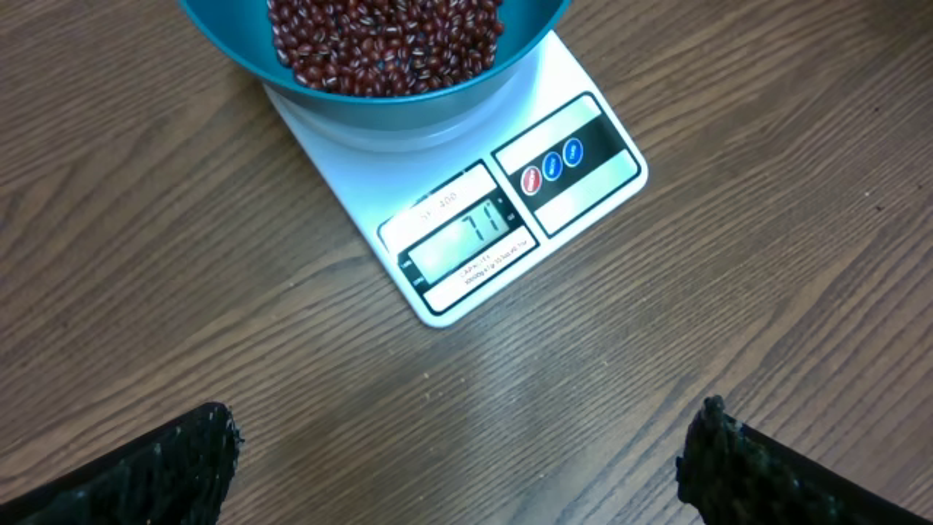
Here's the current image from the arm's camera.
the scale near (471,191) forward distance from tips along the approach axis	16.9 centimetres
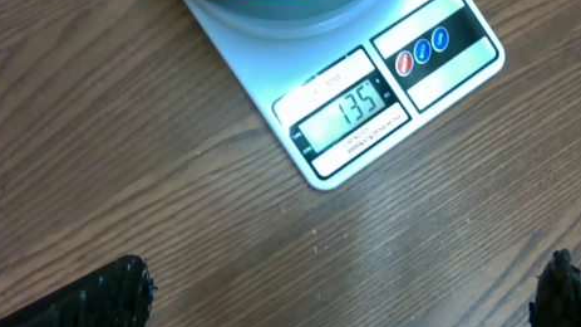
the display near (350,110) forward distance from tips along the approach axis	15.8 centimetres
